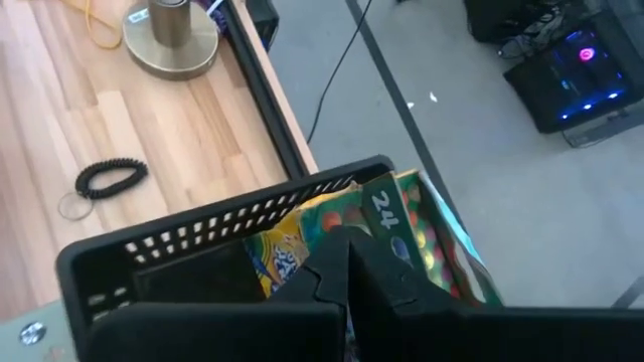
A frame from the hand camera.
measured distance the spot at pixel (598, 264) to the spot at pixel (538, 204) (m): 0.51
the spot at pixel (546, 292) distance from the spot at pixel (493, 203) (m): 0.51
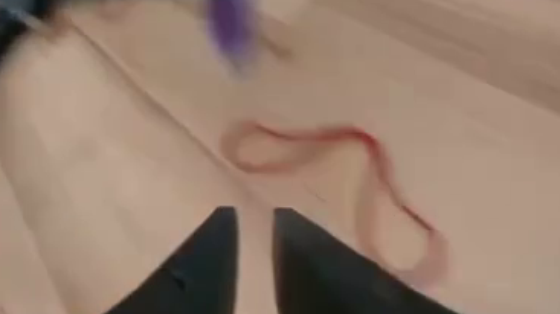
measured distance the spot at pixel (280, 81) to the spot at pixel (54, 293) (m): 0.21
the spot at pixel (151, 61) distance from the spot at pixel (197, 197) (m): 0.14
